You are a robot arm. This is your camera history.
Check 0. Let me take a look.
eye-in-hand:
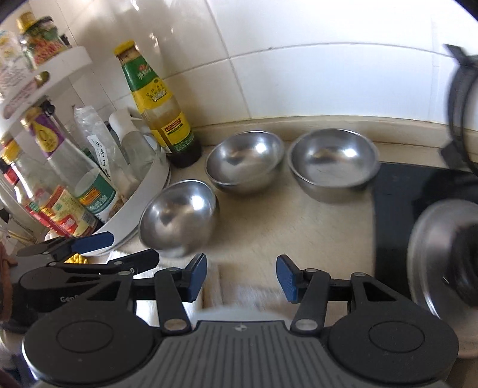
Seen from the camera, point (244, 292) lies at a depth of 8.9 inches.
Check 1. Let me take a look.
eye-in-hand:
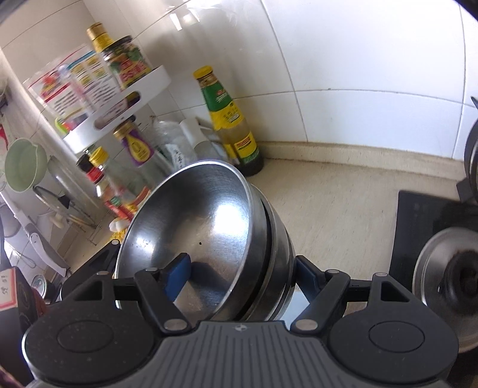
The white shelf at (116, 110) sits 11.0 inches from the camera.
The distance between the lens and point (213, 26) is 12.4 inches.
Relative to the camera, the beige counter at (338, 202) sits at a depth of 15.2 inches.
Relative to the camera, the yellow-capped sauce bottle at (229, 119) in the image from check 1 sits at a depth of 16.1 inches.
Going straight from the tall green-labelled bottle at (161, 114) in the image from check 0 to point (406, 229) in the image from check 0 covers 15.3 inches.
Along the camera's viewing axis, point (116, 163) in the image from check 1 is 13.4 inches out.
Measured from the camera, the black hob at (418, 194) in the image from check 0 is 8.6 inches away.
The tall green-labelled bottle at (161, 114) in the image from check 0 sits 13.1 inches from the camera.
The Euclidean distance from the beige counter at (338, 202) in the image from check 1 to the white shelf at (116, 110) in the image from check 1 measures 16.3 inches.
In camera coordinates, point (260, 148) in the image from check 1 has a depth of 20.5 inches.
